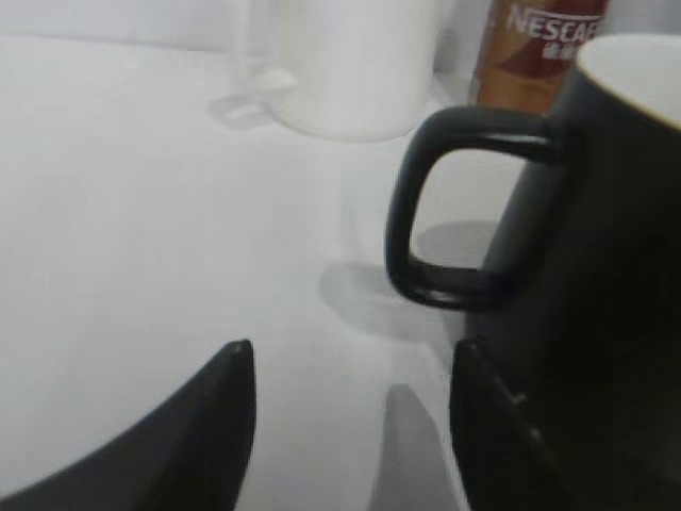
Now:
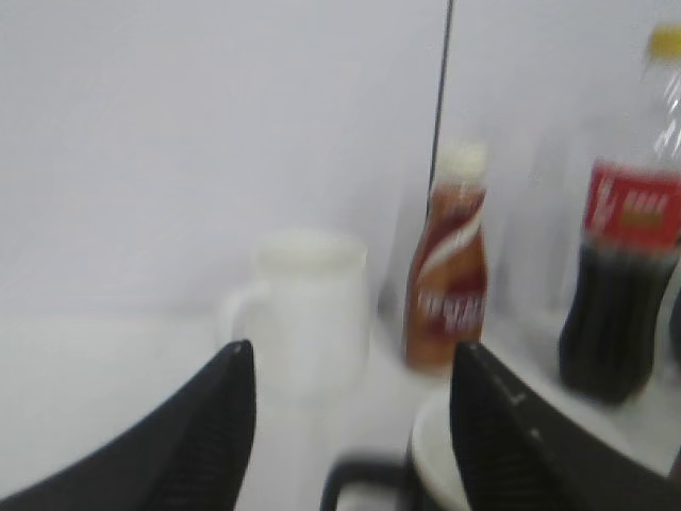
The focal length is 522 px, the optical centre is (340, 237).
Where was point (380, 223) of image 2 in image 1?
out of view
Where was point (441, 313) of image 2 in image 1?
[539, 40]
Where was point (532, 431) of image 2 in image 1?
on the gripper
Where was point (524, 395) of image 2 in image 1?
on the gripper
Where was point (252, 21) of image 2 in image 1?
out of view
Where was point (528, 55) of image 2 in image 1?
out of view
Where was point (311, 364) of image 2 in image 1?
[355, 93]
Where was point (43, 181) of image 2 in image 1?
out of view
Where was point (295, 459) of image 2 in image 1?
[332, 199]
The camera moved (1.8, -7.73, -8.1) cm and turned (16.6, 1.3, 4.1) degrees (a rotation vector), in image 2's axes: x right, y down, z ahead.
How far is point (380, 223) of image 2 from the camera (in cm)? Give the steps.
In image 1: out of view, so can't triangulate
Depth by eye ≈ 45.2 cm
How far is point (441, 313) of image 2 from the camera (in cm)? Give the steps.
In image 1: (539, 40)
Lens distortion: small
With the camera's turn undone = (539, 40) rotated by (-16.6, -1.3, -4.1) degrees = (505, 189)
Parallax in y = 189 - 313 = -124 px
Pixels from centre = 189 - 237 = -48 px
Depth = (focal length × move down - pixels from centre × move ahead) / parallax = (522 × (-7.73) - (-48) × (-8.1)) / (-124) = (-4035.06 - 388.8) / (-124) = -4423.86 / (-124) = 35.7 cm
